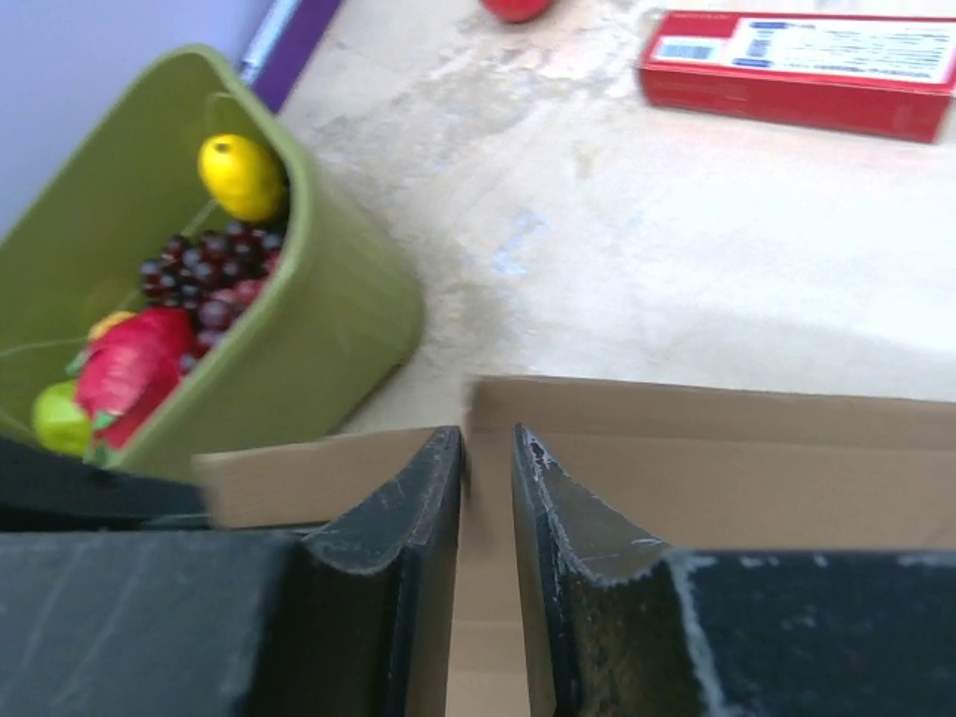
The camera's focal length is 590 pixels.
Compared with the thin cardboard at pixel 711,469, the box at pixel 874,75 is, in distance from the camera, farther.
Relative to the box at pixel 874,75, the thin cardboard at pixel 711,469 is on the left in the image.
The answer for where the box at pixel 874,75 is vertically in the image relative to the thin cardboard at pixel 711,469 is up.
